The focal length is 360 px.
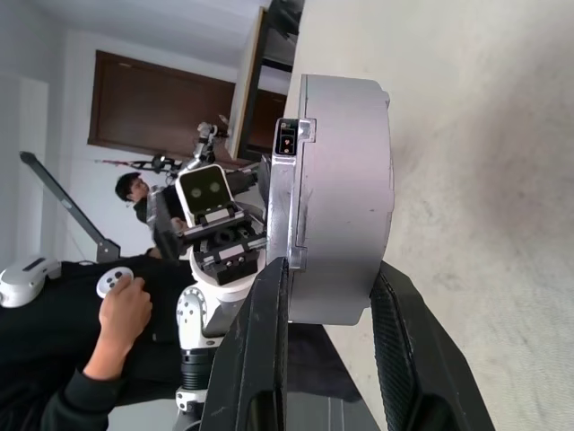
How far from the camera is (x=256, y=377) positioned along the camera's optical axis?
0.06 meters

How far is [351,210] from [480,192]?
15.4cm

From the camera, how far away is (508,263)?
18.1 centimetres

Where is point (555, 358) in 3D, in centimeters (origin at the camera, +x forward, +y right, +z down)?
(15.3, 11.9, 6.3)

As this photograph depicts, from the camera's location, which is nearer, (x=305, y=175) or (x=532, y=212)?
(x=305, y=175)

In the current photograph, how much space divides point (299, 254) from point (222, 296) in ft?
0.70

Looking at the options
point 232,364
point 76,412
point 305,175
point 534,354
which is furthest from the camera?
point 76,412

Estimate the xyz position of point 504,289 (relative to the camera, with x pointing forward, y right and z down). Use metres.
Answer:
(0.181, 0.114, 0.039)

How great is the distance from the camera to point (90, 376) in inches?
24.07

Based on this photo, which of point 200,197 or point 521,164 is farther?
point 200,197

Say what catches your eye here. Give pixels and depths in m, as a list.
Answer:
- white controller (113, 283): 0.668 m

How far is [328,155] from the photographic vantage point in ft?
0.29

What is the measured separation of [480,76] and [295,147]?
18.6 cm

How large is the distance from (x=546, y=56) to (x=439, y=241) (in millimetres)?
119

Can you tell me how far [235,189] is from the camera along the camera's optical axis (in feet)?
1.00

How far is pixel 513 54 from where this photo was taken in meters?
0.20

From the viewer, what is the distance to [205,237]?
0.26 meters

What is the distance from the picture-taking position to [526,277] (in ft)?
0.56
